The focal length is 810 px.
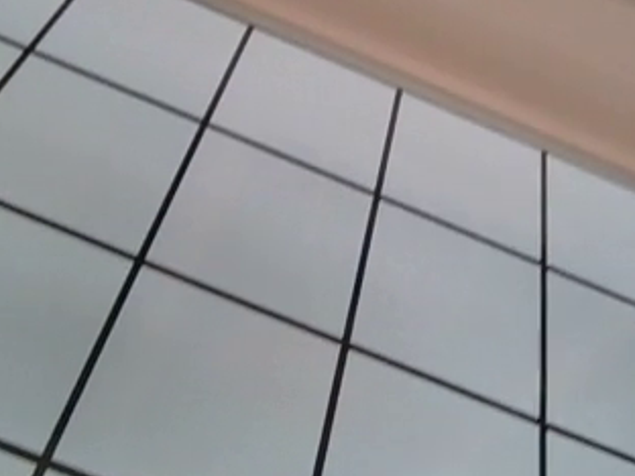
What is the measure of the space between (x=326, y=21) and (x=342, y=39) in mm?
17

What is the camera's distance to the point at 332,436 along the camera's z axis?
33.6cm

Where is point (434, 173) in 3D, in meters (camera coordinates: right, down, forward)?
(0.066, -0.037, 0.464)

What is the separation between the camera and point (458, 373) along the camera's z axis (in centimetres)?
38.0

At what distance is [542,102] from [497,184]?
88mm

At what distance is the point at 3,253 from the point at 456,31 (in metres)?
0.315

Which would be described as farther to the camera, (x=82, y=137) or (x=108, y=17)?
(x=108, y=17)

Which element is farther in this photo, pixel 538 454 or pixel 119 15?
pixel 119 15

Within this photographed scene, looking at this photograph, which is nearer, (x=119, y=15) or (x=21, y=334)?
(x=21, y=334)

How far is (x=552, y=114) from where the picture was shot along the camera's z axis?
53.3 cm

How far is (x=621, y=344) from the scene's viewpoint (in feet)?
1.416

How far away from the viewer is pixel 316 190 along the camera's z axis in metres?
0.422

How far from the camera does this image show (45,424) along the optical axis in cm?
29.5

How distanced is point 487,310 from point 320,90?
0.161m

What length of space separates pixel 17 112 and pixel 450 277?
0.231 m

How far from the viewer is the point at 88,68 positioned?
0.418 m

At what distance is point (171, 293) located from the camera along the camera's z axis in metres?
0.350

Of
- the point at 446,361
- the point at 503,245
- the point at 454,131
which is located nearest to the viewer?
the point at 446,361

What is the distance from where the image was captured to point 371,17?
1.683 ft

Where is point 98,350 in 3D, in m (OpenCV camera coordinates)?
(-0.088, 0.045, 0.321)

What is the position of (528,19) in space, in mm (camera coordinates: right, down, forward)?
(128, -134, 496)

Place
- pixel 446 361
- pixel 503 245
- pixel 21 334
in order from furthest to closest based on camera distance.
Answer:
pixel 503 245, pixel 446 361, pixel 21 334

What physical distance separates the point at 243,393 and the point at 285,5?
0.280m
